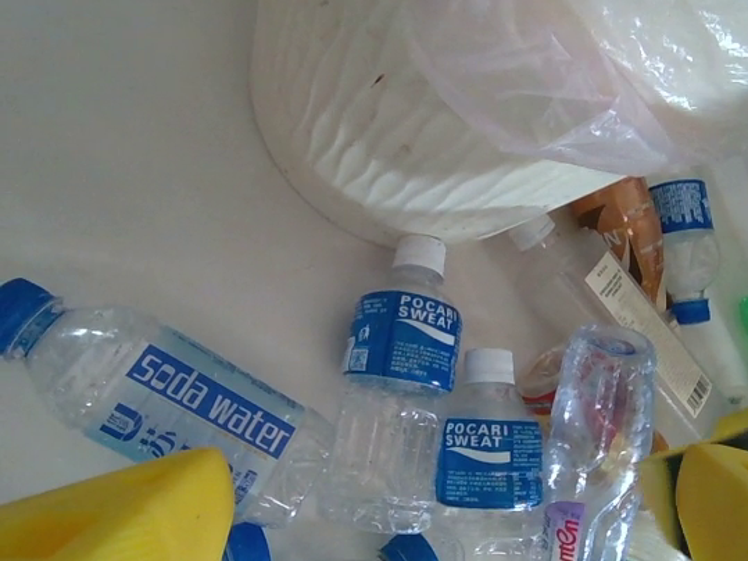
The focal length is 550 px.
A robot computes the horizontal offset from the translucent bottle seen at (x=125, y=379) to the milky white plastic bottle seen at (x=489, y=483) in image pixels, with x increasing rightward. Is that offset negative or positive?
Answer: Positive
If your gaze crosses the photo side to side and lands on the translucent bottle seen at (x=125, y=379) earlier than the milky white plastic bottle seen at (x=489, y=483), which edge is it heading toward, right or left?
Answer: Right
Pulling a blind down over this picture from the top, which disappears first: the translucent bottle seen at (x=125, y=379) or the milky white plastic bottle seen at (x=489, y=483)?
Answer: The translucent bottle
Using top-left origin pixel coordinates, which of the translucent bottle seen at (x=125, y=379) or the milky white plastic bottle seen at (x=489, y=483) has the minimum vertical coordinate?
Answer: The translucent bottle
